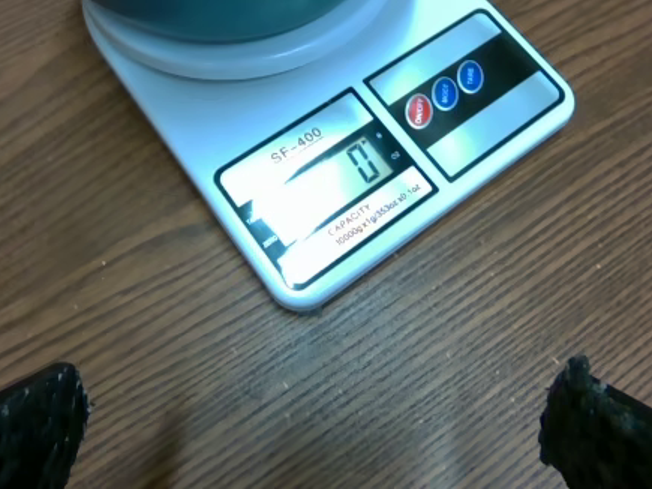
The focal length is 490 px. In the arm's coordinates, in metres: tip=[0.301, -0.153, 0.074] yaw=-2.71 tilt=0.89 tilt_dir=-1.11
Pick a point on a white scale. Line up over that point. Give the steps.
White scale: pixel (337, 126)
Spot straight below the gripper: (327, 415)
Error right in the picture: about 0.004 m
Error up in the picture: about 0.105 m
Picture right, in the arm's axes = (cos(yaw), sin(yaw)) = (cos(-2.71), sin(-2.71)) = (-0.908, -0.418)
Picture up, in the arm's axes = (-sin(yaw), cos(yaw)) = (0.418, -0.908)
Move = error right * picture right + error up * picture up = 0.004 * (-0.908, -0.418) + 0.105 * (0.418, -0.908) = (0.040, -0.097) m
Target = tip + move = (0.301, -0.153) + (0.040, -0.097) = (0.341, -0.250) m
Distance to move = sqrt(0.040^2 + (-0.097)^2) = 0.105 m
Lined up before moving (within 0.02 m)? 0.105 >= 0.02, so no
